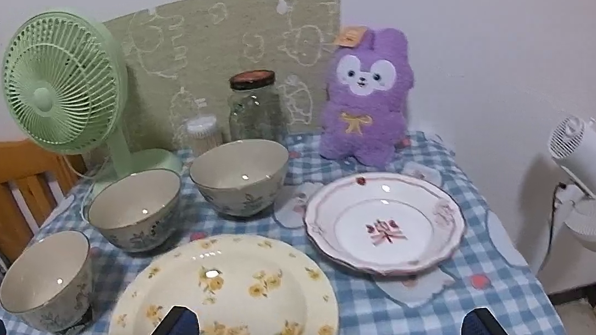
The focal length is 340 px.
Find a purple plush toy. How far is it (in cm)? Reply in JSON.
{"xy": [370, 76], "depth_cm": 47.1}
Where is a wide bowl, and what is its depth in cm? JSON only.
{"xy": [250, 170], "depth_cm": 44.8}
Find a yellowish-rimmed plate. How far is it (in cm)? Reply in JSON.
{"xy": [263, 304], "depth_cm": 30.7}
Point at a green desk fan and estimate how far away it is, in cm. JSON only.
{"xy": [64, 71], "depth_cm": 28.5}
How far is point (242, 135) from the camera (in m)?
0.50
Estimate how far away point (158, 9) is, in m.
0.44
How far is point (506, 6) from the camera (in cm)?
47.7
